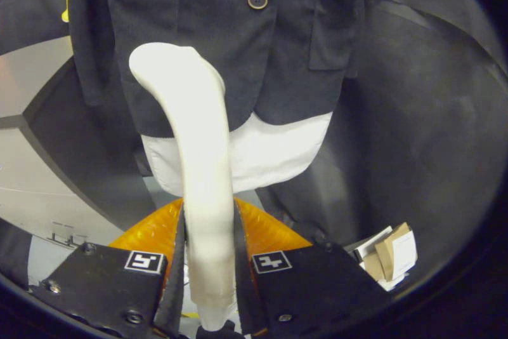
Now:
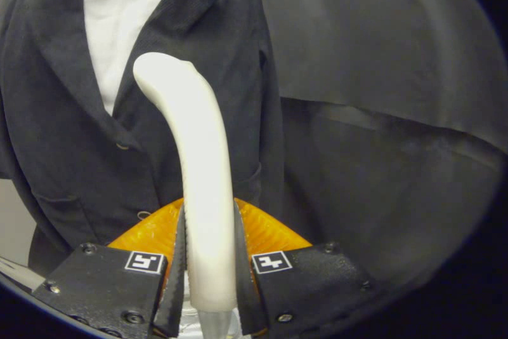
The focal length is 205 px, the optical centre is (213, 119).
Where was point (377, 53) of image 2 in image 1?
out of view
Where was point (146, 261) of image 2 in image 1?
on the gripper
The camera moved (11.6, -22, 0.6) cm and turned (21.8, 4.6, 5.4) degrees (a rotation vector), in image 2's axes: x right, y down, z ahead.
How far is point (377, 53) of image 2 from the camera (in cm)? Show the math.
Same point in image 1: out of view, so can't triangulate
Depth: about 28.6 cm
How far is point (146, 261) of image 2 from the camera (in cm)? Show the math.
Same point in image 1: it moves with the camera, so can't triangulate
Depth: about 5.6 cm
